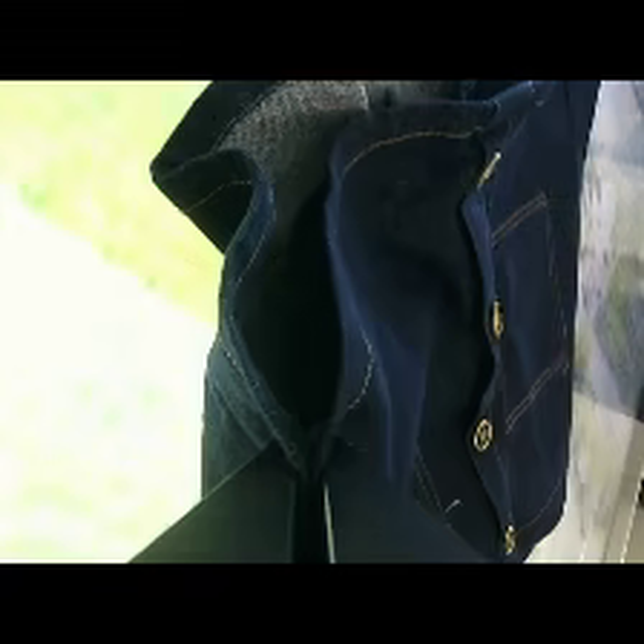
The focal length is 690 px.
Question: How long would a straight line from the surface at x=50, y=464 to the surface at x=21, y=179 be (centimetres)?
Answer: 8.1

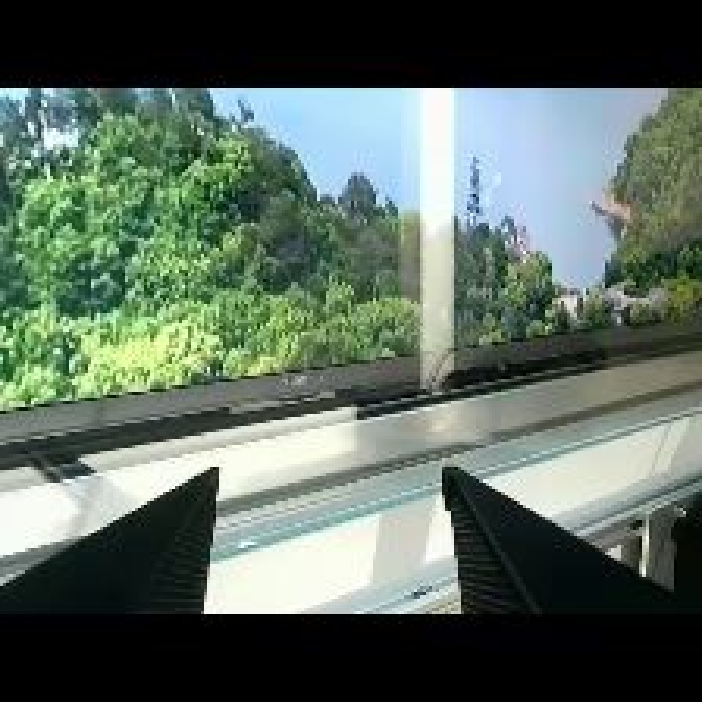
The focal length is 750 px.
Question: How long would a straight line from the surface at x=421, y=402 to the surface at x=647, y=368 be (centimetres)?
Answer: 20.4

